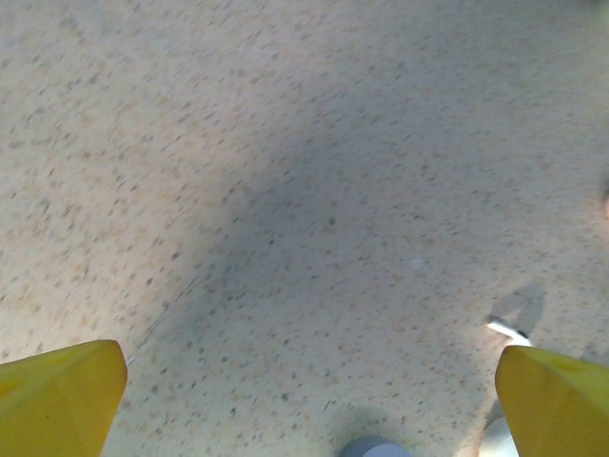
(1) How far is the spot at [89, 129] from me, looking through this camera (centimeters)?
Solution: 20.6 cm
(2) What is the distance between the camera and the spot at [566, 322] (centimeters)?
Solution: 26.8 cm
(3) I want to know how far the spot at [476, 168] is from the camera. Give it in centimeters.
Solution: 27.9 cm
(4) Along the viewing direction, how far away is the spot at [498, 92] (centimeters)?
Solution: 30.6 cm
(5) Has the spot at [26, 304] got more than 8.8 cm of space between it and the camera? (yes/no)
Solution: yes
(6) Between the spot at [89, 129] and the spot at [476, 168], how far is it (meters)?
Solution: 0.261 m
